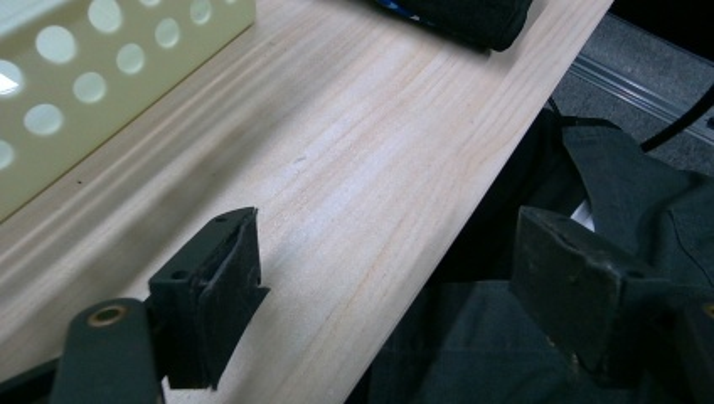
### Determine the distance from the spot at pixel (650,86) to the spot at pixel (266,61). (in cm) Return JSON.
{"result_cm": 144.8}

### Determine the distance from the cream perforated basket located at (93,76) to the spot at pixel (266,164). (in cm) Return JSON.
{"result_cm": 5.6}

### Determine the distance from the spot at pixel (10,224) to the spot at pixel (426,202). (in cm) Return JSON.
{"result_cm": 13.0}

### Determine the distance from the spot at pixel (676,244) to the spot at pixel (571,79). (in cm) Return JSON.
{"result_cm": 112.4}

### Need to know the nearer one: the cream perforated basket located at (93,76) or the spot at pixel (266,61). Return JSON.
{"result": "cream perforated basket located at (93,76)"}

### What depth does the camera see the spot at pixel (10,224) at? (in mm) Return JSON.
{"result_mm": 109}

